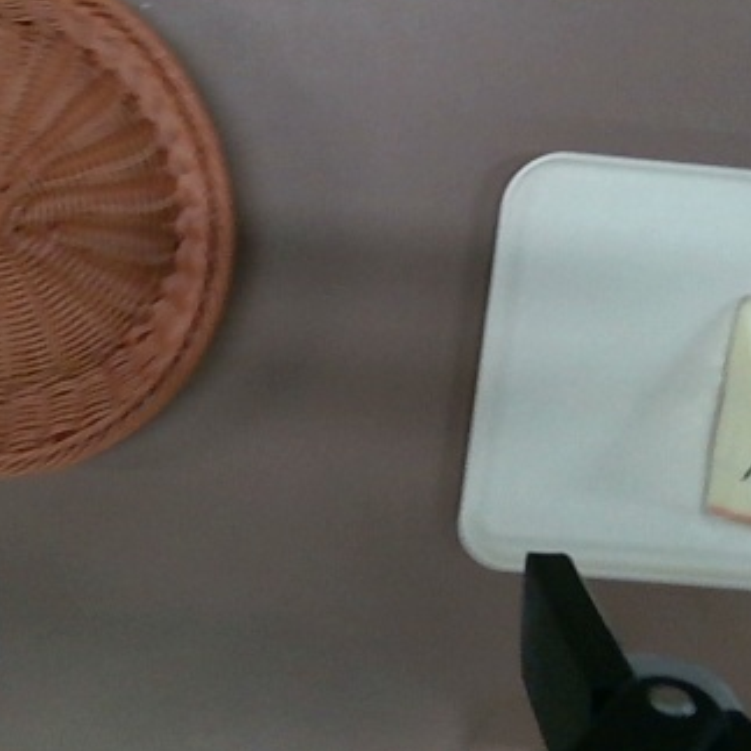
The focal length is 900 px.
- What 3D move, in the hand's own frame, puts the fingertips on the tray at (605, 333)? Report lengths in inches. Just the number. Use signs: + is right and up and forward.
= +7.1, -1.9, +15.0
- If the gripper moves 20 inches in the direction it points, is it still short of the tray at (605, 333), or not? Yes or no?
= no
